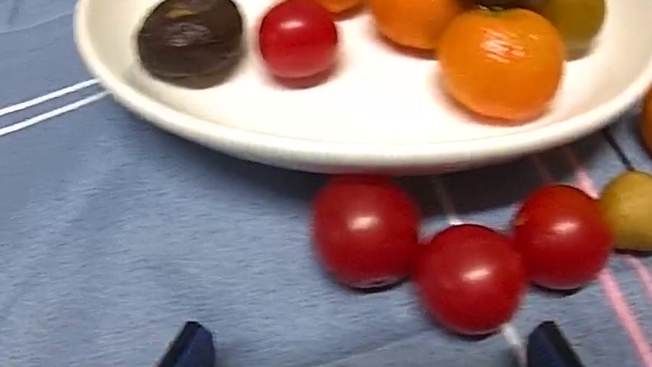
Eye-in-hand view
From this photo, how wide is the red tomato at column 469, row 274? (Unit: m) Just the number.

0.029

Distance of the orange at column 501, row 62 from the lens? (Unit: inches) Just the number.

5.9

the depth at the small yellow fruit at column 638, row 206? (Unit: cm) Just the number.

13.8

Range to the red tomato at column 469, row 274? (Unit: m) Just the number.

0.122

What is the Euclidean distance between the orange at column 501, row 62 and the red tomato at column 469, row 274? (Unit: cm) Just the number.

6.9

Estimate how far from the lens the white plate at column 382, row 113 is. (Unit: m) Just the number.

0.174

